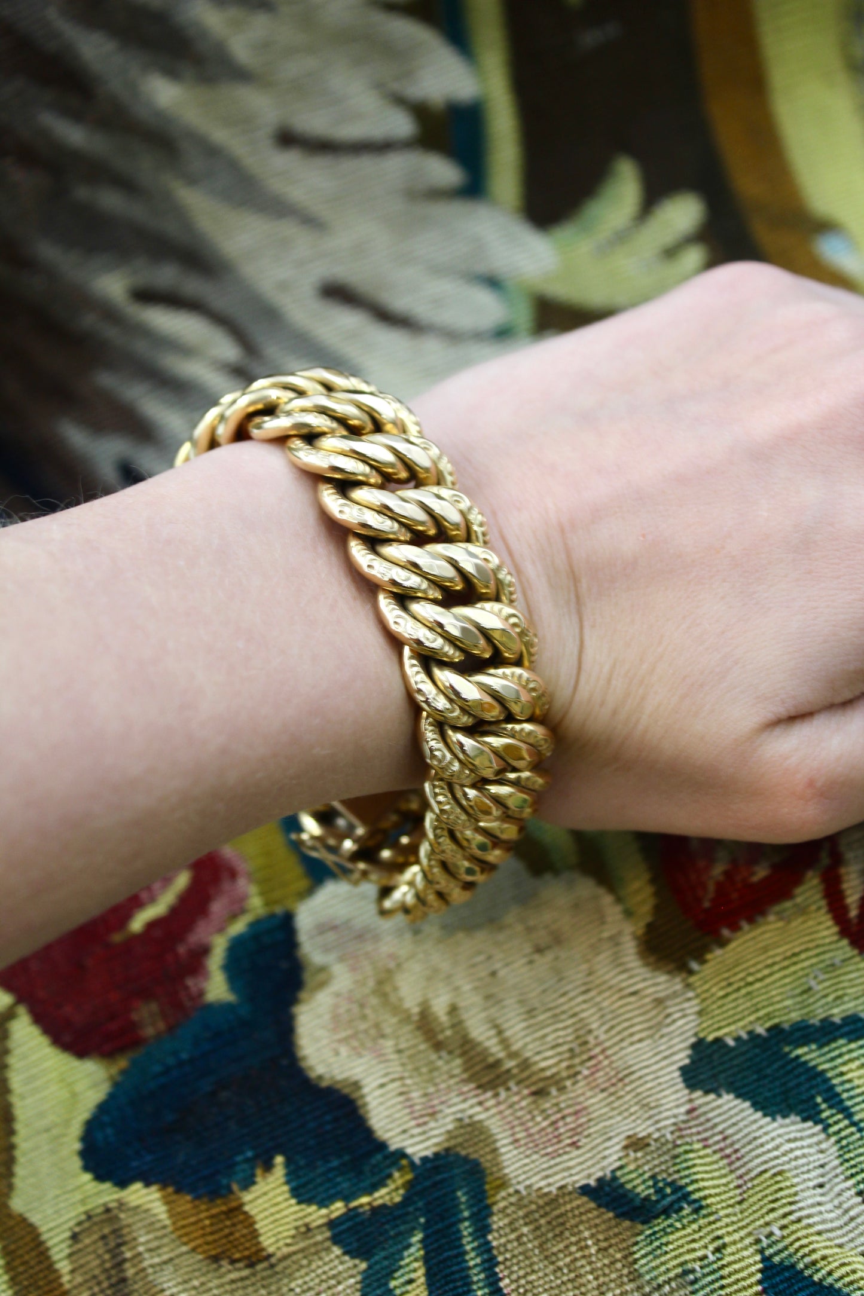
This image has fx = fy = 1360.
Input: So how far away from us is the gold bracelet at (433,636) in this picture?
Output: 15.7cm
Input: What would the gold bracelet at (433,636) measure tip to tip?
Output: 6.3cm
